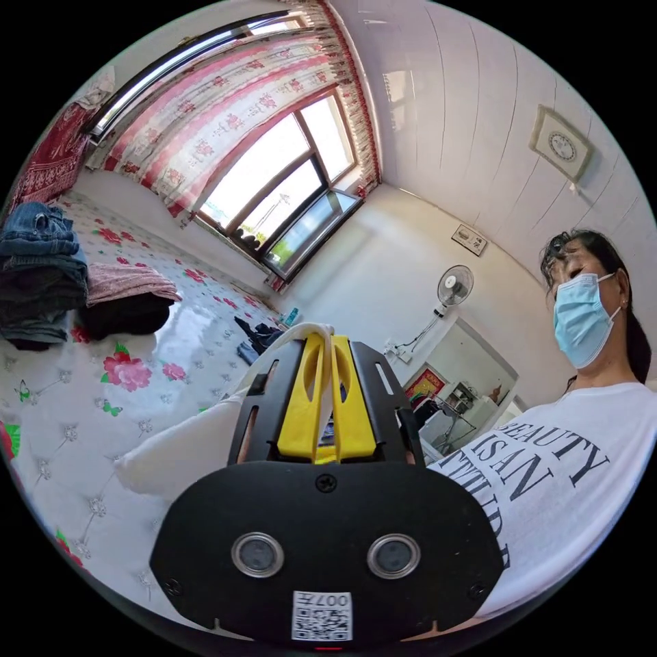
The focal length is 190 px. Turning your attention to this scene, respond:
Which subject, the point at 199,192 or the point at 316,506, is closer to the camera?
the point at 316,506

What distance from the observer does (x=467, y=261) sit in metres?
2.04

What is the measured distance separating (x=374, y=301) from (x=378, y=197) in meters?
1.73

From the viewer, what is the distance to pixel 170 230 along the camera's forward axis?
3.882 ft

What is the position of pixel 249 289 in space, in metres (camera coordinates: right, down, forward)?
(-1.077, -0.583, 2.382)

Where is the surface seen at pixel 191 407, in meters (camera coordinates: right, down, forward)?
(-0.407, 0.216, 0.453)

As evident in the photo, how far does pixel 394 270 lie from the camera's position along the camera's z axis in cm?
231.0

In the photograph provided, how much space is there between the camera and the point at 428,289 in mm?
2168

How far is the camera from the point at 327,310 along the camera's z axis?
8.092 ft

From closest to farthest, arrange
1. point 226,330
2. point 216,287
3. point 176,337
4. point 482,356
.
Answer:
point 176,337
point 226,330
point 216,287
point 482,356

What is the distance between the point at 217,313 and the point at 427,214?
290.3cm

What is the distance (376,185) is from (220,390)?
11.283ft

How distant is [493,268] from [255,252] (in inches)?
126.13

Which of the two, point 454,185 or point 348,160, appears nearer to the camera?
point 454,185

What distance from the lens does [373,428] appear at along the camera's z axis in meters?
0.07

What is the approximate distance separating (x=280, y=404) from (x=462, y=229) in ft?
10.27

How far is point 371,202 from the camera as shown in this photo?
2517 mm

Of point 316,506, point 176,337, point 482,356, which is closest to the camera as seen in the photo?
point 316,506

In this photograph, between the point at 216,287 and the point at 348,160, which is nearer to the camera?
the point at 216,287

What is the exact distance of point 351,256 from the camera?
8.125 ft

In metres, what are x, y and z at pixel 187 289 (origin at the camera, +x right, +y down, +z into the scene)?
(-0.963, -0.296, 1.068)

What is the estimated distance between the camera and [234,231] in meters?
1.94

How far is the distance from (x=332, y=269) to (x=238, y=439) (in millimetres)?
2620
